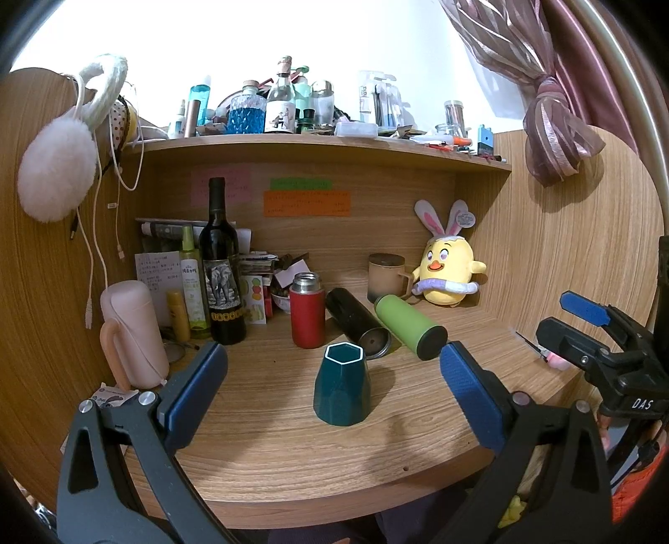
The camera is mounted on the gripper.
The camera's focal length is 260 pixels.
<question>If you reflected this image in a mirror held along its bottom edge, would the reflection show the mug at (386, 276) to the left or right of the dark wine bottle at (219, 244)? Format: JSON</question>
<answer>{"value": "right"}</answer>
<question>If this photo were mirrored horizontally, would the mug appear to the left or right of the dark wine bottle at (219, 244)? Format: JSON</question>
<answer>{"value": "left"}</answer>
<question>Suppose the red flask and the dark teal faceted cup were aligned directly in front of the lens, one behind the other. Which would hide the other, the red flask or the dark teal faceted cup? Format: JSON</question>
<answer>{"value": "the dark teal faceted cup"}</answer>
